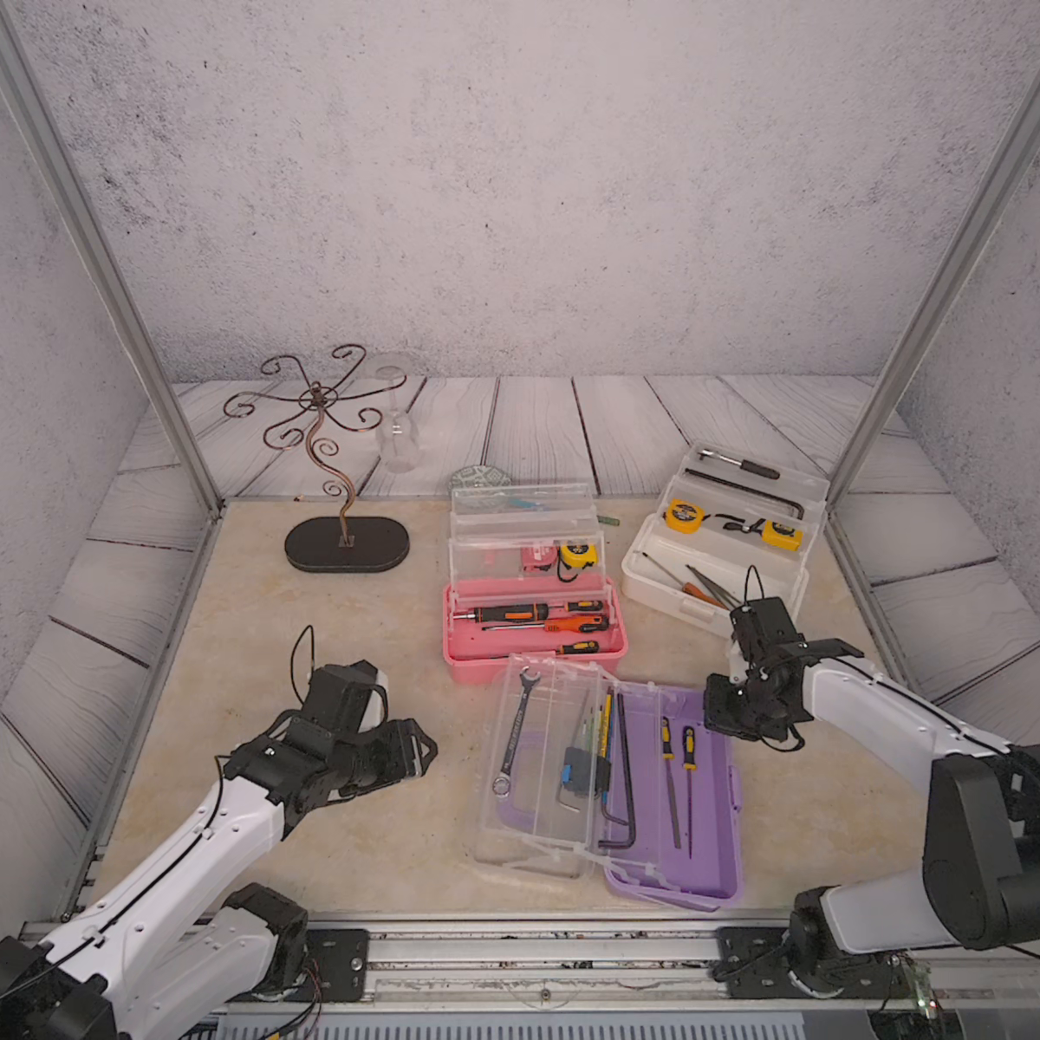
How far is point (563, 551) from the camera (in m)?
1.029
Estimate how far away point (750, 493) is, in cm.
109.0
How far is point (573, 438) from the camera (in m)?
1.180
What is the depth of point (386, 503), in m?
1.243
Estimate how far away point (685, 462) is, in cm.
112.7
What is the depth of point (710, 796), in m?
0.868
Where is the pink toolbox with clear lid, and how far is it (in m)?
(527, 575), 1.029 m
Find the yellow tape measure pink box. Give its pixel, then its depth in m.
(588, 555), 1.028 m
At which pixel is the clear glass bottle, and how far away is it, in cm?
(399, 438), 106.0 cm
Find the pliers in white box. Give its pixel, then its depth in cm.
(729, 601), 107.4 cm
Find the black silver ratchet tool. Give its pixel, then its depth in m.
(706, 451), 1.139 m
